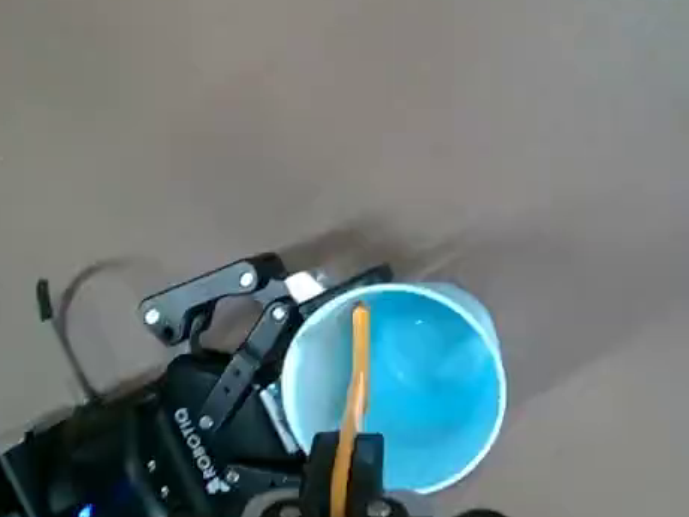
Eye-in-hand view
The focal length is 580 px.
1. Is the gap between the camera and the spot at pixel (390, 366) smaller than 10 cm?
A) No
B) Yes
A
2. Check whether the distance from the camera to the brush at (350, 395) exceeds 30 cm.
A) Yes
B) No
B
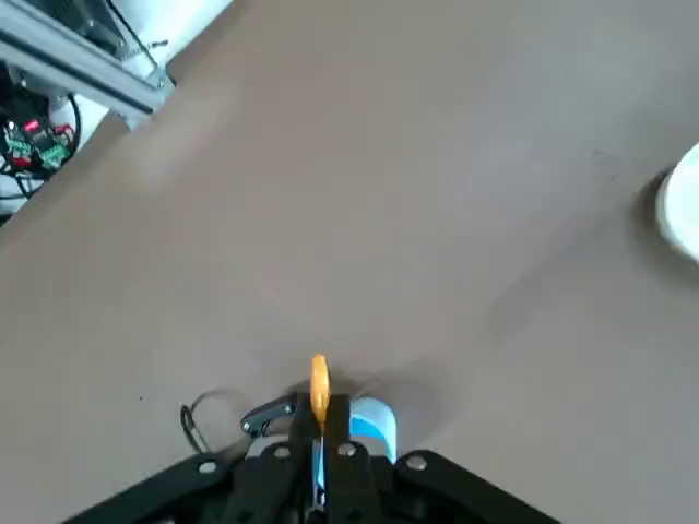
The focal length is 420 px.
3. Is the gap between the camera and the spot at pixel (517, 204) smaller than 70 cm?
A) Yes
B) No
A
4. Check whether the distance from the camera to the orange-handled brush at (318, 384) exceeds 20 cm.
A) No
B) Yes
A
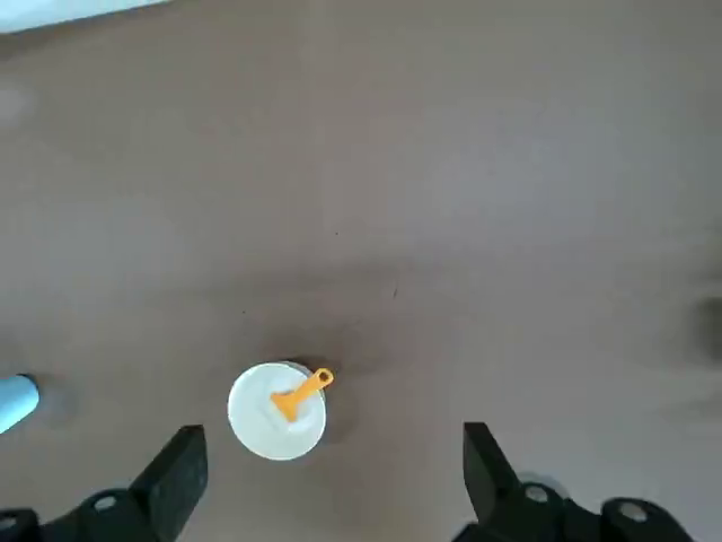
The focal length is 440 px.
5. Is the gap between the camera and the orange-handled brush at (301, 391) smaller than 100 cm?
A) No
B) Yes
B
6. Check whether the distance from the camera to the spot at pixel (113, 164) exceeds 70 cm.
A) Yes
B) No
B
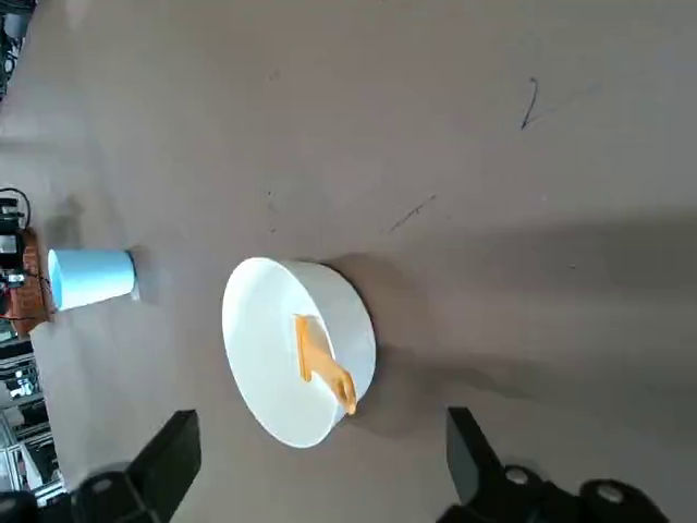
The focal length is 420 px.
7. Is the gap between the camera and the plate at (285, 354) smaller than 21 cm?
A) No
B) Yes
A
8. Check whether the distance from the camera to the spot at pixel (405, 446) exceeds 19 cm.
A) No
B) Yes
B
